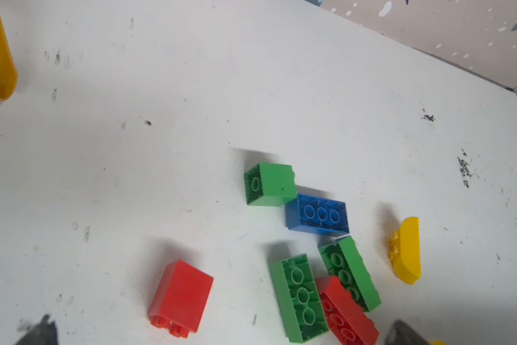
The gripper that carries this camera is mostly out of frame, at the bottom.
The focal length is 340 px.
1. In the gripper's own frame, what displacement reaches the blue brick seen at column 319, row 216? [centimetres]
right: 10.5 cm; down: 13.2 cm; forward: 22.0 cm
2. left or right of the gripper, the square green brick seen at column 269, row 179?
right
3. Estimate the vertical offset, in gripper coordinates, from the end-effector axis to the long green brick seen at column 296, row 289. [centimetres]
down: 15.4 cm
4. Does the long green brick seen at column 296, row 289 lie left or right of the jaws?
right
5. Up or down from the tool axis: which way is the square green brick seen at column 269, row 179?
down
